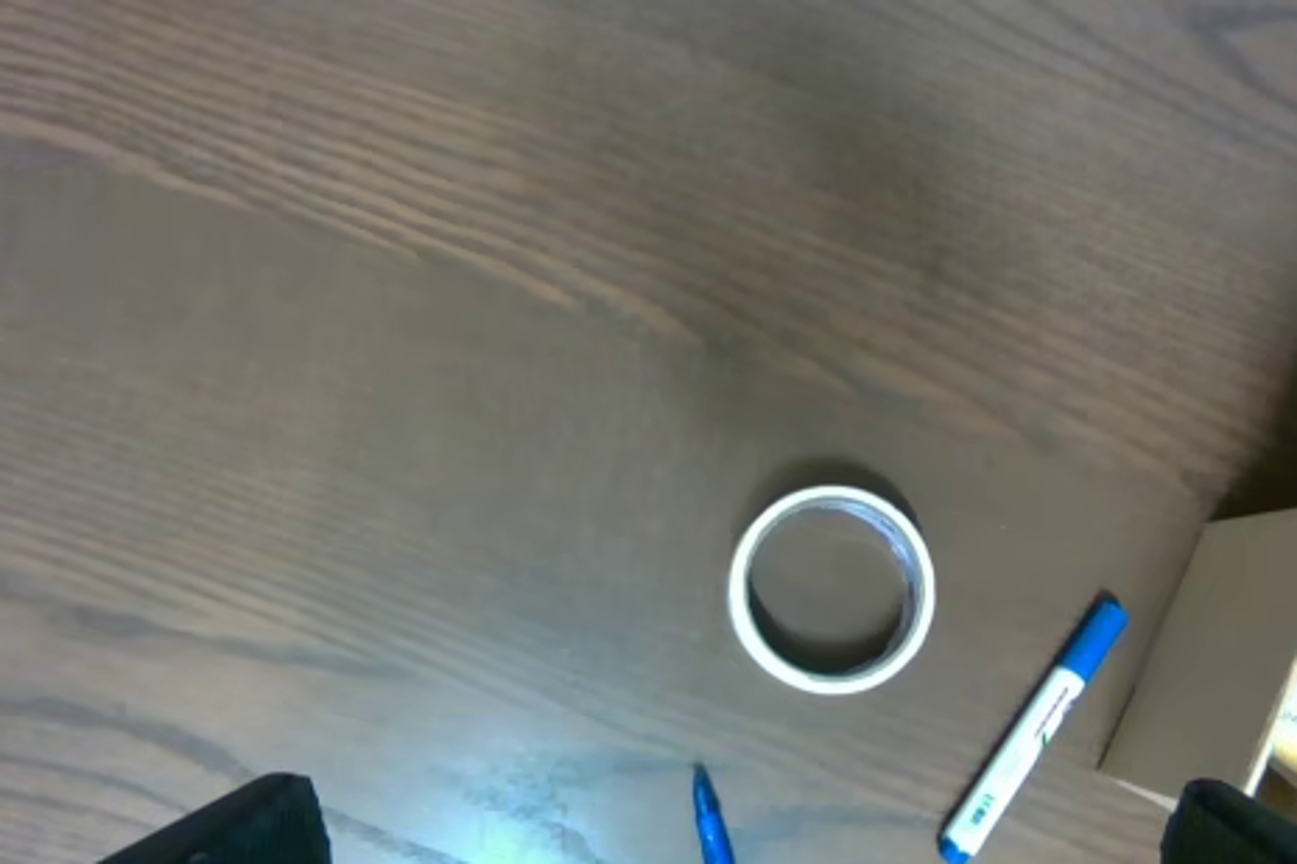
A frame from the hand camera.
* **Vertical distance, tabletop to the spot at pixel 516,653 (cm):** 0.0
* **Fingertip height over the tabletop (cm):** 31.9
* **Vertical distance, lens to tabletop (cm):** 41.7
